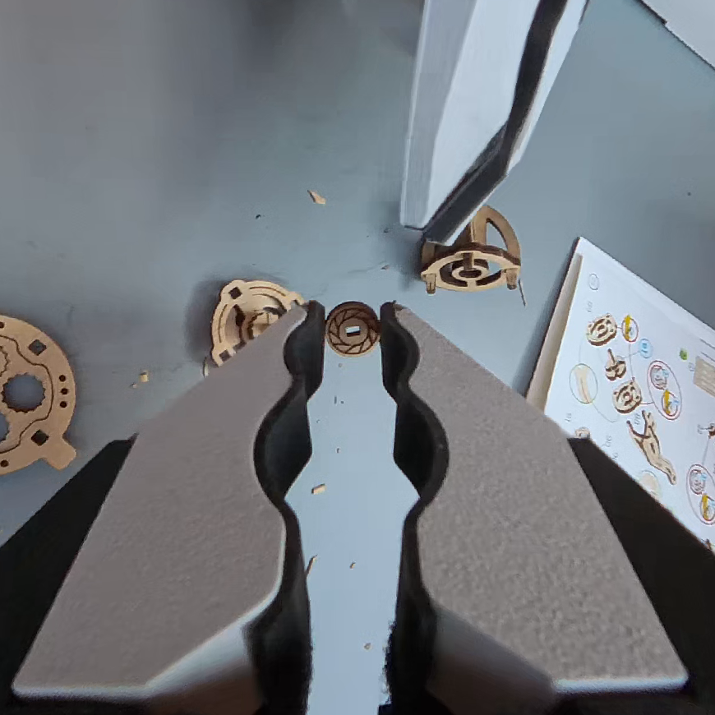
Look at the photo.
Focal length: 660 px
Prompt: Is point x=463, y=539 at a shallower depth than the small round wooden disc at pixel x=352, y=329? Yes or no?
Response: Yes

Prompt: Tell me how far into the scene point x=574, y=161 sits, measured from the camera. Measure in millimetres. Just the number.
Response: 259

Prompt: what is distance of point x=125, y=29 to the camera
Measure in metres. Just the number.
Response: 0.187

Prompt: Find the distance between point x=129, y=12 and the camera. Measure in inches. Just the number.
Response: 7.4

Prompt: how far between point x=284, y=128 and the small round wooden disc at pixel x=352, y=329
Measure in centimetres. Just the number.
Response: 8.4

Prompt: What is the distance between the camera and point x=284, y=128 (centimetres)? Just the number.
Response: 20.7

